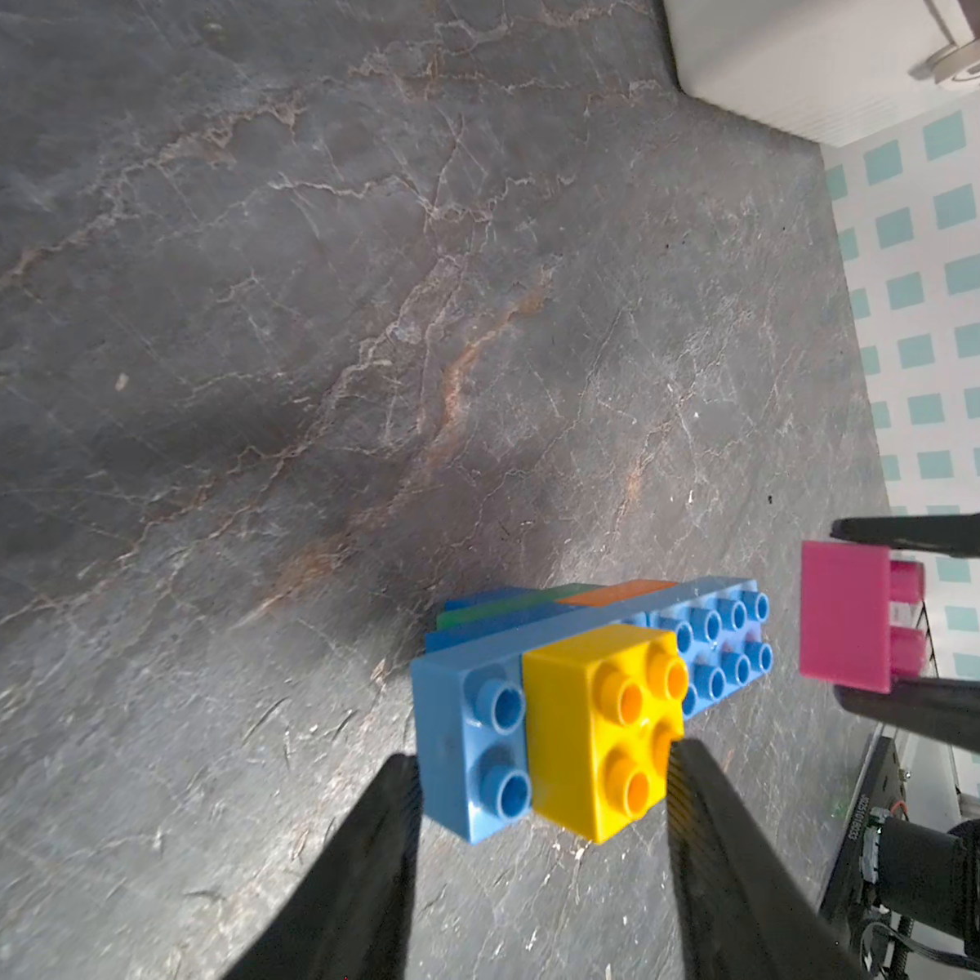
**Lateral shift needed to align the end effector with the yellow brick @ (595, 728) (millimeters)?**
Right 11 millimeters.

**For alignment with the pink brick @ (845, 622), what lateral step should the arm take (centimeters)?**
Right 7.4 centimeters.

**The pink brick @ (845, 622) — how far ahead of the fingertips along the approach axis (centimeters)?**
4.1 centimeters.

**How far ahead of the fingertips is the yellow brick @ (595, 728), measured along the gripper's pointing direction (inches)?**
0.5 inches.

